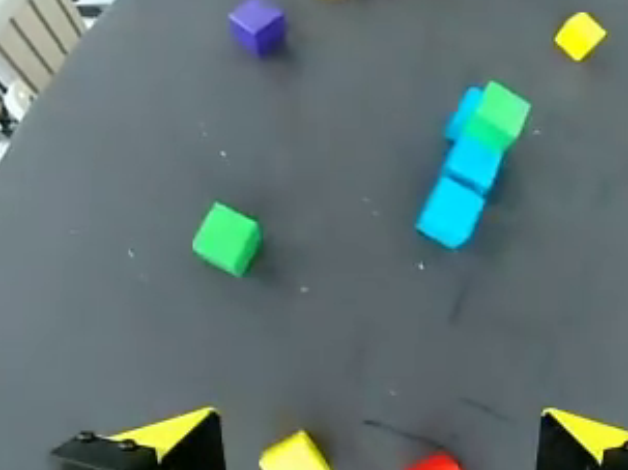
Measured from the camera, the yellow cube seen at x=297, y=466 is 22 cm away.
Measured point to point, the point at x=523, y=243 and the yellow cube seen at x=297, y=466 are 21 cm apart.
Measured from the camera, the point at x=181, y=27 is 33 cm away.
The camera depth at the point at x=378, y=328 is 27 cm.
In terms of distance to the camera, between the point at x=533, y=270 and the point at x=459, y=61 the larger belongs to the point at x=459, y=61.
Looking through the camera, the point at x=523, y=243 is about 28 cm away.
In this image, the depth of the point at x=392, y=224 is roughly 28 cm.
The z-distance from the camera to the point at x=280, y=127 is 30 cm.
